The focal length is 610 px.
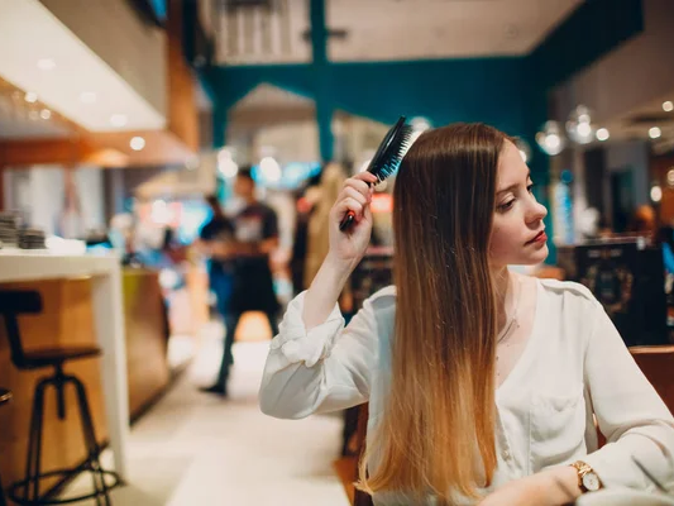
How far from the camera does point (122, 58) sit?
11.2 ft

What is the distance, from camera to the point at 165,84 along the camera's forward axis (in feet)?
15.1

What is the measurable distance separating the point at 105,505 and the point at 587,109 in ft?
21.5

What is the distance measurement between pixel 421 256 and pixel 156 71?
148 inches

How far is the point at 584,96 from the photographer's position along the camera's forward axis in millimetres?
7146

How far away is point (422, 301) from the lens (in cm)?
104

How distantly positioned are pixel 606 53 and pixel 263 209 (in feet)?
11.3

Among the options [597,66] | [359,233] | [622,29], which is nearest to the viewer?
[359,233]

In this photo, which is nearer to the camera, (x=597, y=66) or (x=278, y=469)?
(x=278, y=469)

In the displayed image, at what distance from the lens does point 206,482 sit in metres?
2.76

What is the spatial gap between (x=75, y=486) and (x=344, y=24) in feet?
17.3

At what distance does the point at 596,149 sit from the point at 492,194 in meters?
10.0

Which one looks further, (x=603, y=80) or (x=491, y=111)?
(x=491, y=111)

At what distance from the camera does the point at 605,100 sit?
6.67 metres

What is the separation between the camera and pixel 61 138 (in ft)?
16.2

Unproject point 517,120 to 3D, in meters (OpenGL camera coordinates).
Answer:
(2.38, 1.74, -8.05)

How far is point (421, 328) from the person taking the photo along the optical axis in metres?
1.03

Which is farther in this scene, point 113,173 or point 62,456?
point 113,173

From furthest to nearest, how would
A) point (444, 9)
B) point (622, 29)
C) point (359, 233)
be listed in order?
point (444, 9) > point (622, 29) > point (359, 233)

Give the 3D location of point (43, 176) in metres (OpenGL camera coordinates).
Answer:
(-2.49, 0.65, -5.15)

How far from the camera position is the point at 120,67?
336 cm

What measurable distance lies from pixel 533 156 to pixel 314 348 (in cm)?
730

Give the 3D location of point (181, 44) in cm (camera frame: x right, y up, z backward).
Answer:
(-142, 190, -558)
